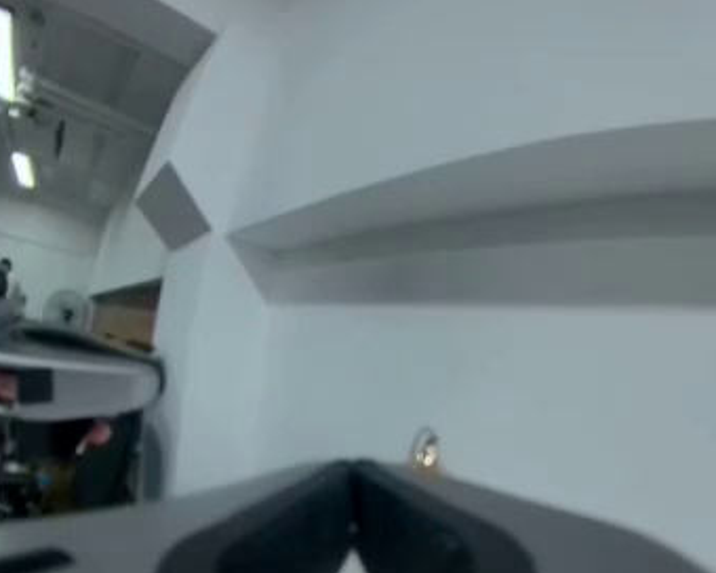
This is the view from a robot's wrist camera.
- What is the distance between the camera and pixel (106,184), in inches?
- 150.6 in.
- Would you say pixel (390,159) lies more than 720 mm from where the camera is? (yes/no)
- No.
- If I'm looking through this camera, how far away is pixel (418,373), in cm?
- 51.3 cm.
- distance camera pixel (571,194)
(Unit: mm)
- 386 mm.
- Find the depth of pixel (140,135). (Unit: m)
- 2.342 m.
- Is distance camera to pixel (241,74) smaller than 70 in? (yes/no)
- Yes.
